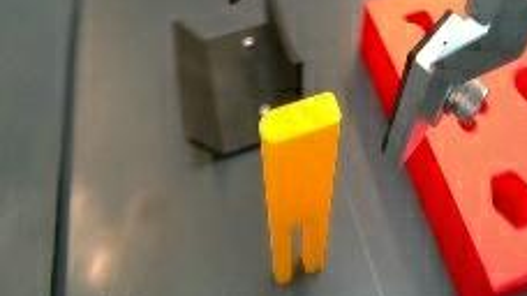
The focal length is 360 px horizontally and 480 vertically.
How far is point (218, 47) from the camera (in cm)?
40.1
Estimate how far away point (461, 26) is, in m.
0.092
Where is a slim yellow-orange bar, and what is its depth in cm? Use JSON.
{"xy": [299, 139], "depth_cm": 17.5}
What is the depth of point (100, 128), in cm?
36.2
